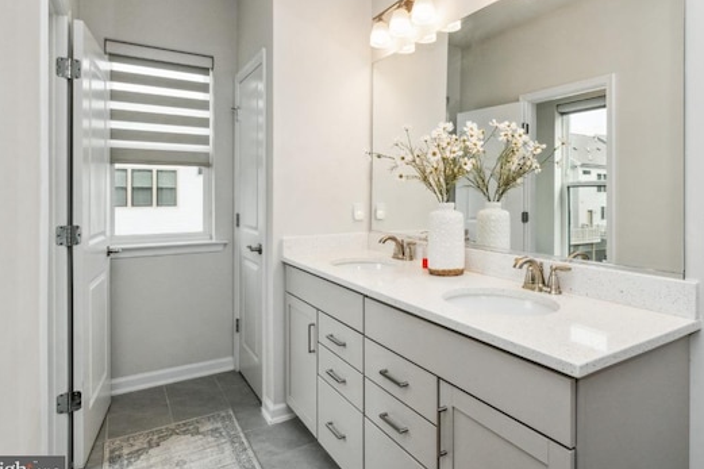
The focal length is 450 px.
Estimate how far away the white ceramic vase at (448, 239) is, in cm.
190.6
